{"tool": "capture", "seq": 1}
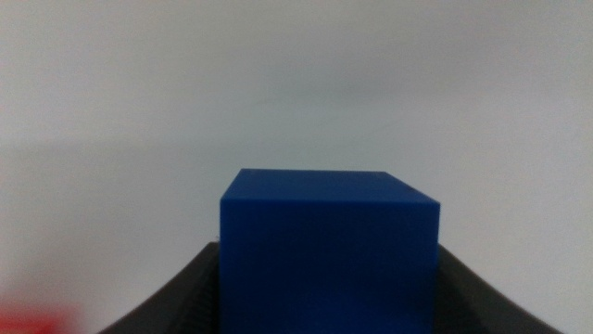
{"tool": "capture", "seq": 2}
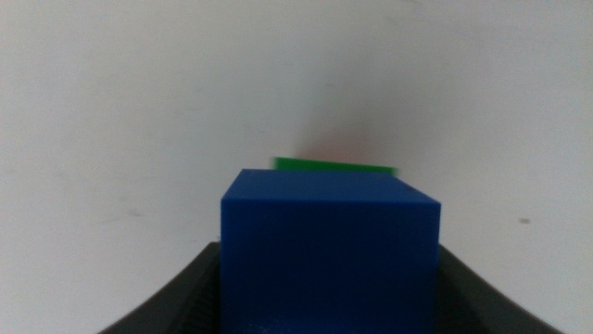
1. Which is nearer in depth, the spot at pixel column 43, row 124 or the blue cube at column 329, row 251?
The blue cube at column 329, row 251
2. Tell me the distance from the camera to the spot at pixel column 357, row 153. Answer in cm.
27.4 centimeters
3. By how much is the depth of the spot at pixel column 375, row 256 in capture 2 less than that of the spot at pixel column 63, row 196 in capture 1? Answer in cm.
14.1 centimeters
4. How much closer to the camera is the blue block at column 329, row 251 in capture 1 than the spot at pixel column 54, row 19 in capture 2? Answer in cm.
15.5 centimeters
